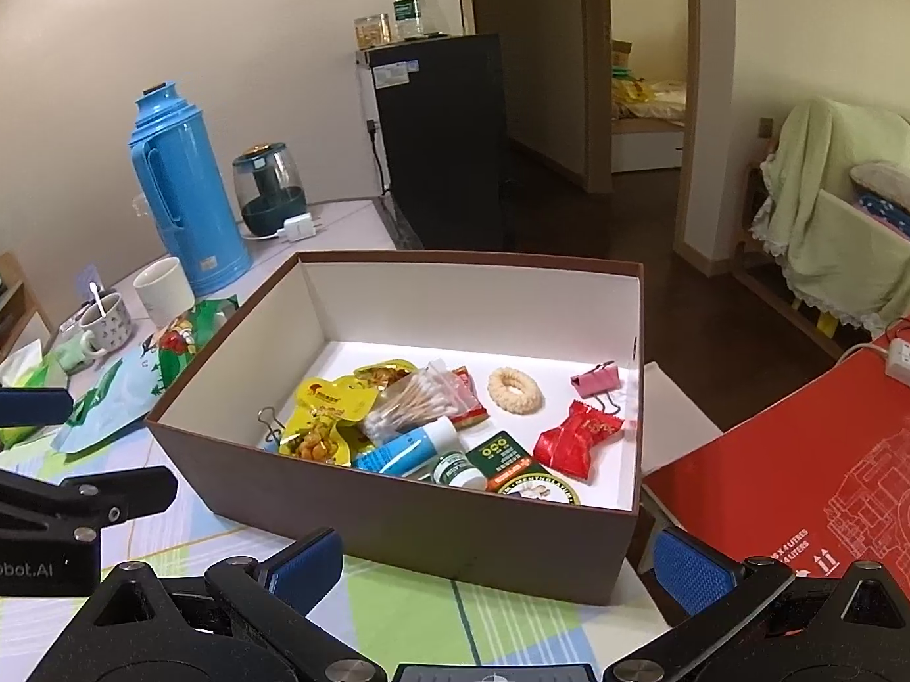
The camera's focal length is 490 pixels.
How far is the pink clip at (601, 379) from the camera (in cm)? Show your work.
True span ≈ 4.5 cm
Edge pixels: (574, 388), (619, 374)
Span in pixels = √((619 − 574)² + (388 − 374)²) = 47 px
Distance = focal length × true span / span in pixels = 490 × 4.5 / 47 = 46.9 cm
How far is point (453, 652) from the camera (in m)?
0.29
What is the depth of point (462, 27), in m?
1.04
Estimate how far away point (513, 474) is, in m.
0.39
